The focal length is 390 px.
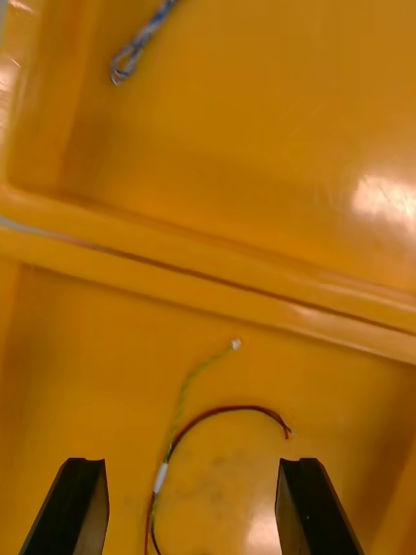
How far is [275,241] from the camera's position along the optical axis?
0.255 metres

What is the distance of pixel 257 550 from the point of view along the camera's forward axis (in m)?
0.282

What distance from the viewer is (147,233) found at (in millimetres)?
185

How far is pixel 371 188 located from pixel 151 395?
202 mm

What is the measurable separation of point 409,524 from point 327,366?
0.411 ft

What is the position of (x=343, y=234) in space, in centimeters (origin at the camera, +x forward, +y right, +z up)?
(25.9, 9.0, 2.8)

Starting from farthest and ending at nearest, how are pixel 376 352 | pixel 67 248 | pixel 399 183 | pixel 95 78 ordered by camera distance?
pixel 399 183
pixel 95 78
pixel 376 352
pixel 67 248

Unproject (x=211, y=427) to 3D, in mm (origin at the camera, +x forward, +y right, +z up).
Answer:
(267, 2, -105)

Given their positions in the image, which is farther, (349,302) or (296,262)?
(296,262)

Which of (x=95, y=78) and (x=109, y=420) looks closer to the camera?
(x=95, y=78)

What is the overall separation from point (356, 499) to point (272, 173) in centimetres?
24.4

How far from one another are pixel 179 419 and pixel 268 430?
0.210 feet

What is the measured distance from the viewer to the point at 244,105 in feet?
0.794

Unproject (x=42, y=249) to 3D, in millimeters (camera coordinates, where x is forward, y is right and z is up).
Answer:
(180, -79, 13)

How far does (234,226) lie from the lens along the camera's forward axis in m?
0.251

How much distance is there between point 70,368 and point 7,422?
58 millimetres

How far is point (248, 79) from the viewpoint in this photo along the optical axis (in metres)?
0.240

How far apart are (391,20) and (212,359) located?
24.4 centimetres

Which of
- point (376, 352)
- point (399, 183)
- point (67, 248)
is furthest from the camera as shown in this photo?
point (399, 183)

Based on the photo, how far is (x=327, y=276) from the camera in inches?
8.88

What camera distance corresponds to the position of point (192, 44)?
23.5 cm

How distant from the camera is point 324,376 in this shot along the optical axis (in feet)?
0.887
